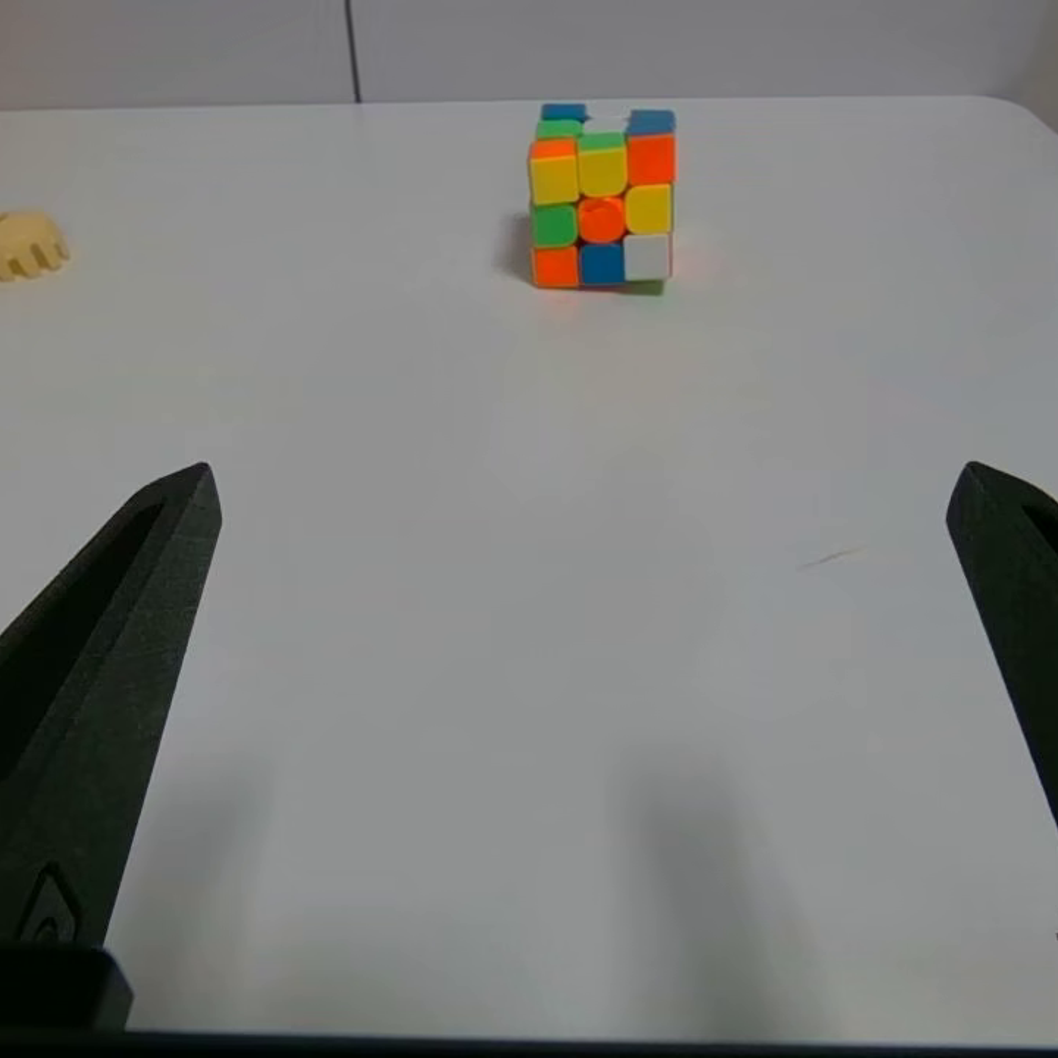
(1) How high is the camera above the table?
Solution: 7.5 inches.
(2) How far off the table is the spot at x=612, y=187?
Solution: 1.7 inches.
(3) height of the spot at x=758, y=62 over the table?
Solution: 0.7 inches.
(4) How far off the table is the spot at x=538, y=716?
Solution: 0.0 inches.
